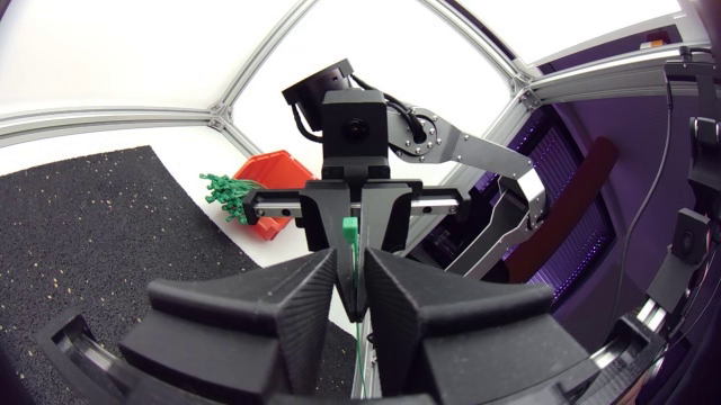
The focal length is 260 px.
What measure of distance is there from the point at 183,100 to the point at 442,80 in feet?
2.464

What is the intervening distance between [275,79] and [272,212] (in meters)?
0.686

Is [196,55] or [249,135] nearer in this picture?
[196,55]

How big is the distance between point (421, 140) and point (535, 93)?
2.111 ft

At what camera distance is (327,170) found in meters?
0.177

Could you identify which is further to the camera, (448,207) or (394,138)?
(394,138)

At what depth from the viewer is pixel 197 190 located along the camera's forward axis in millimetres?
461

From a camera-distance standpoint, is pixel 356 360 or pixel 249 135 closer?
pixel 356 360

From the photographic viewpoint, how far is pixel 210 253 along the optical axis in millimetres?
361

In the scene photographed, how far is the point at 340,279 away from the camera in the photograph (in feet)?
0.366

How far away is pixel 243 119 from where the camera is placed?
77.9cm

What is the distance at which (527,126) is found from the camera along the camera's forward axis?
220.6 centimetres

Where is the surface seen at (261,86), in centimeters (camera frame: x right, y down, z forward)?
(-28.5, -31.6, 75.0)

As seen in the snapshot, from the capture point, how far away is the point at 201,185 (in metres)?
0.483

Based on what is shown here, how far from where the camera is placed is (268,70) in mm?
737

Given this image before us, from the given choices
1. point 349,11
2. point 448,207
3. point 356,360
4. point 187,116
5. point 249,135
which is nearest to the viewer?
point 448,207

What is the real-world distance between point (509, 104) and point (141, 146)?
0.960 m

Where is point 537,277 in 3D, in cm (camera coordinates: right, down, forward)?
(206.2, 103.2, 210.8)

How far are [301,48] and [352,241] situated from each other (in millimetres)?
772

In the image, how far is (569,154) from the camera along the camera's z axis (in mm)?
2033

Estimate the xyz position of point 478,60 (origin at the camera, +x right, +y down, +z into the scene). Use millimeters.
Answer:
(393, -379, 647)

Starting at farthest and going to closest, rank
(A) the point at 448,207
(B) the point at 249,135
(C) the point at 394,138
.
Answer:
(B) the point at 249,135
(C) the point at 394,138
(A) the point at 448,207

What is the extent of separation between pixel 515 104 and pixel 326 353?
0.801m
